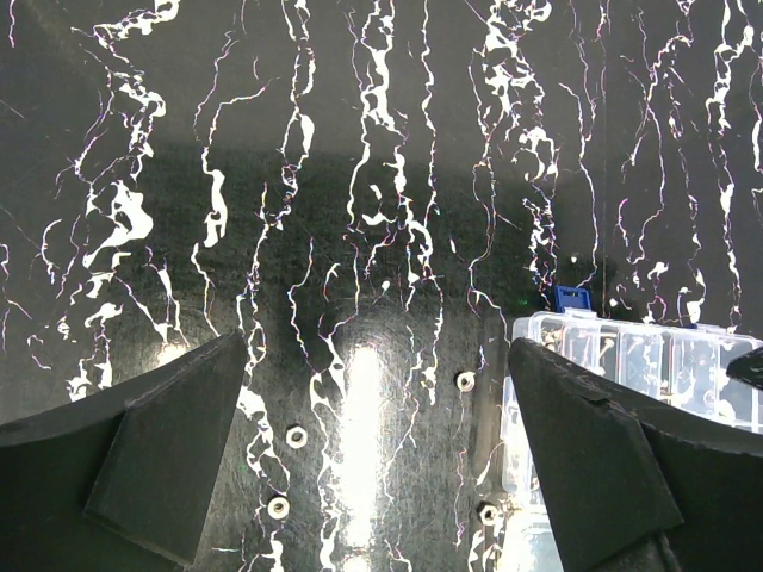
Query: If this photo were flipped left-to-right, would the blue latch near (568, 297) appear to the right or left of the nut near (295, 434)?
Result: Left.
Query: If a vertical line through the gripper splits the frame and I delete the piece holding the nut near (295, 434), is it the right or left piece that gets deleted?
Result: Left.
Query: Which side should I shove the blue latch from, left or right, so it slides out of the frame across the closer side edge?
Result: Left.
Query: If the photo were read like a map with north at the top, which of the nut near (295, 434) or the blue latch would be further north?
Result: The blue latch.
